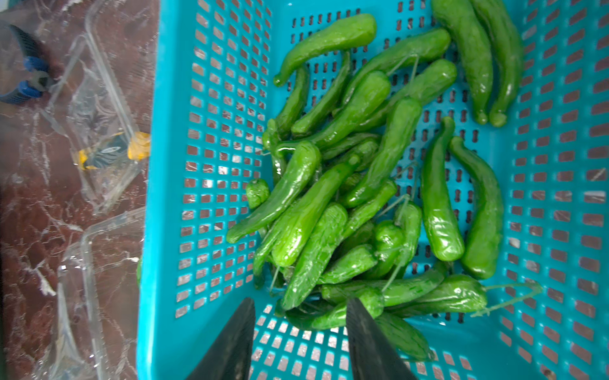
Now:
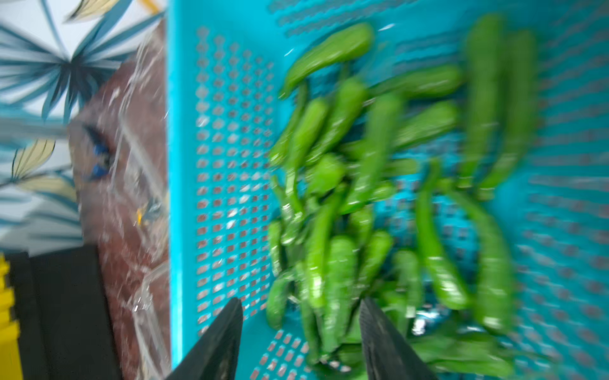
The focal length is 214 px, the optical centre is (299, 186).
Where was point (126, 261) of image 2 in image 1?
[46, 213]
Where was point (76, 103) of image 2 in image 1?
out of view
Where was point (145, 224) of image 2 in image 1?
[90, 168]
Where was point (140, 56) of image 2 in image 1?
out of view
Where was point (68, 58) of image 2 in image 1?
out of view
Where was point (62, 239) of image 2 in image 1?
out of view
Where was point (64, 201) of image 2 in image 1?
out of view
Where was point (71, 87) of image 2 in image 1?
out of view
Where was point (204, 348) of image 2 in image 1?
on the gripper
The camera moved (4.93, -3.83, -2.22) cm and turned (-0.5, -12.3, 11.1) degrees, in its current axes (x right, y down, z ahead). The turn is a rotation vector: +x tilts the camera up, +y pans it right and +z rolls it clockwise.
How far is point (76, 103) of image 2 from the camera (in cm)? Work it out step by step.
Match in image 1: out of view, so can't triangulate
Depth ≈ 50.9 cm
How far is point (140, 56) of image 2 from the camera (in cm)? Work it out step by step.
Match in image 1: out of view, so can't triangulate
Depth ≈ 37.9 cm
